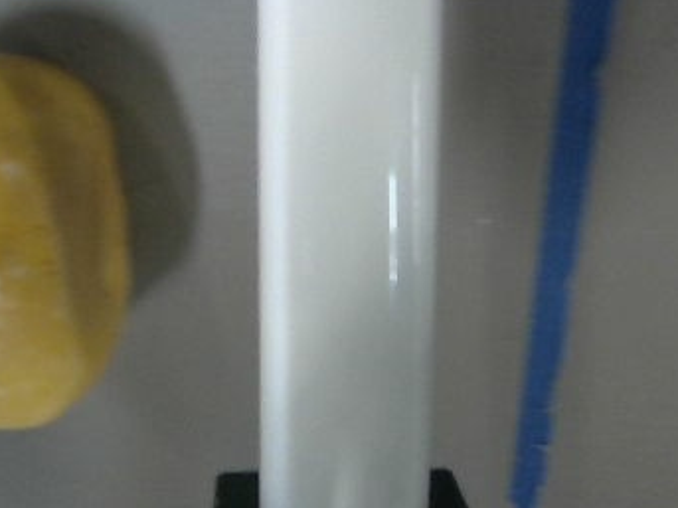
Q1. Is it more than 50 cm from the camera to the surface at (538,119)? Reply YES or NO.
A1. NO

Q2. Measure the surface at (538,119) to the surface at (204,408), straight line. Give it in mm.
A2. 131 mm or so.

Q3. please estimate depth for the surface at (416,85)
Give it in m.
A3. The surface at (416,85) sits about 0.115 m away.

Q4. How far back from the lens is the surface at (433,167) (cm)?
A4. Depth: 12.1 cm.

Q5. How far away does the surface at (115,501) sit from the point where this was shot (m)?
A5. Its depth is about 0.302 m.

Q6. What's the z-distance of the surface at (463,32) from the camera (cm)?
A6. Its depth is about 20.4 cm.

